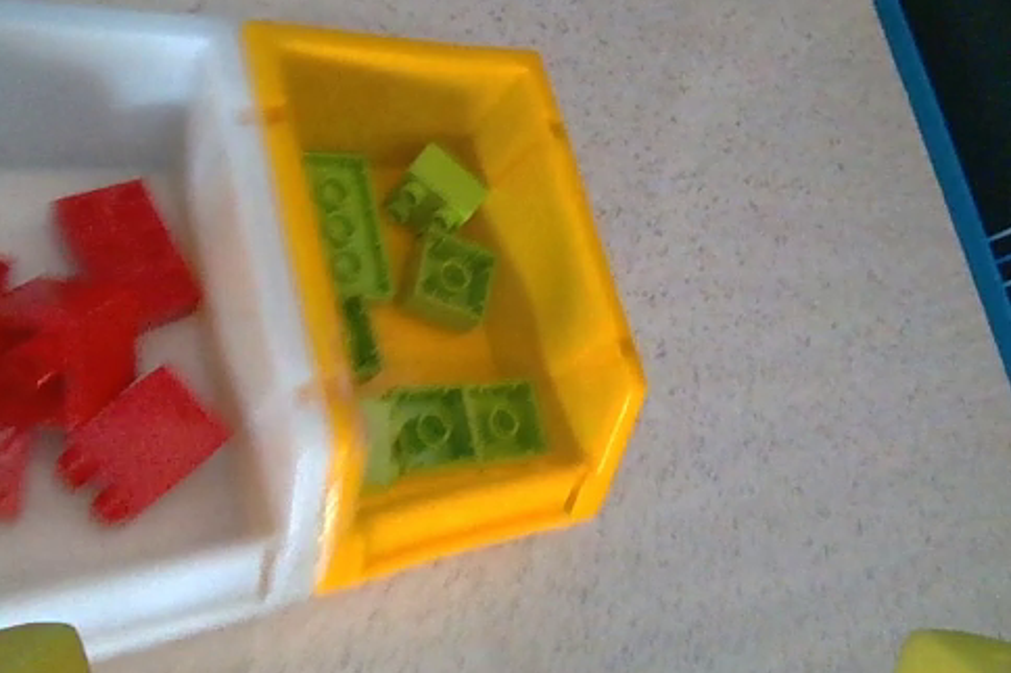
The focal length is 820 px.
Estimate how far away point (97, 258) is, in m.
0.270
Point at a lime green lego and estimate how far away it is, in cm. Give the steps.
Position in the image: (339, 174)
Edge pixels: (332, 154), (367, 298)
Span in the image = sqrt((367 - 332)^2 + (298 - 154)^2) = 148 px
Actual span: about 6.3 cm
Depth = focal length * actual span / span in the image = 820 * 6.3 / 148 = 34.9 cm
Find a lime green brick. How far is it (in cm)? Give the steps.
Position in the image: (450, 283)
Edge pixels: (437, 323), (464, 242)
Span in the image = sqrt((464 - 437)^2 + (323 - 242)^2) = 85 px
Actual span: about 3.7 cm
Depth = focal length * actual span / span in the image = 820 * 3.7 / 85 = 35.7 cm
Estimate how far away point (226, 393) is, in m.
0.276
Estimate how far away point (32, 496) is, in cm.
25.6
